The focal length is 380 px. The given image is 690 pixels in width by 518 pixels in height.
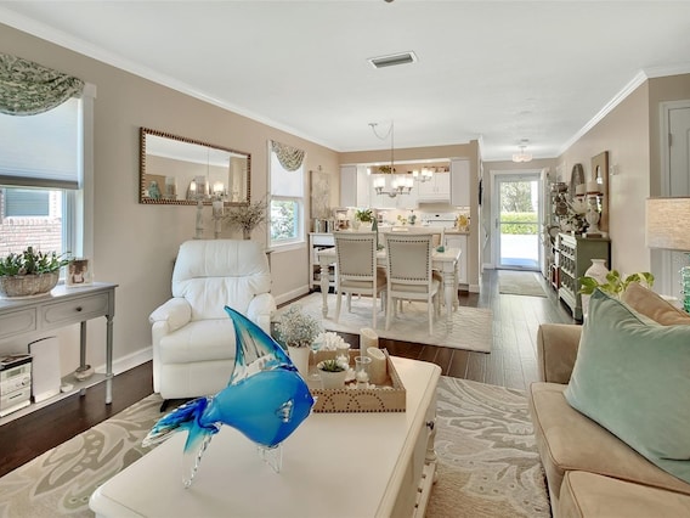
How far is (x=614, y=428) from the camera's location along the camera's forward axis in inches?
52.2

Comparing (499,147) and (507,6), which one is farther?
(499,147)

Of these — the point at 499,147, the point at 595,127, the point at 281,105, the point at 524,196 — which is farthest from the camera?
the point at 524,196

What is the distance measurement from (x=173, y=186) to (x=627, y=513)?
365 cm

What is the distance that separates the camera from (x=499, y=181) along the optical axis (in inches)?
358

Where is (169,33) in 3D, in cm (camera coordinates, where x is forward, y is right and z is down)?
(256, -121, -155)

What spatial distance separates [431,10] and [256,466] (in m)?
2.59

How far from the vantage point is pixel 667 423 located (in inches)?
46.9

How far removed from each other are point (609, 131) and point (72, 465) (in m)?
5.81

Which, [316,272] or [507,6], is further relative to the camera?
[316,272]

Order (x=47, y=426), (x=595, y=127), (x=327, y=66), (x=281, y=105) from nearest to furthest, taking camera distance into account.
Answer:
(x=47, y=426) < (x=327, y=66) < (x=281, y=105) < (x=595, y=127)

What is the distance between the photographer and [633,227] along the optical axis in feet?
12.6

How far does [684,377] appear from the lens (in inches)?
46.4

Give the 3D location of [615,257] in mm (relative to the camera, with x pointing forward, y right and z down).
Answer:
(4387, 3018, -21)

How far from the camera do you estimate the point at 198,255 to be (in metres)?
2.97

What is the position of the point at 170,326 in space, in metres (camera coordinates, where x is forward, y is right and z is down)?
(2.44, -1.15, 0.44)

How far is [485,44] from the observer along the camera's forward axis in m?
2.83

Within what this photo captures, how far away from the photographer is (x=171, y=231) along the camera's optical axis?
3.50 m

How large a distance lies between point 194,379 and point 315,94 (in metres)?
2.97

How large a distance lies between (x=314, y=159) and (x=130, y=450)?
16.6ft

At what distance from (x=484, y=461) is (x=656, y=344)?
41.6 inches

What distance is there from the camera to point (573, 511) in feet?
3.48

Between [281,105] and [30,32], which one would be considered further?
[281,105]
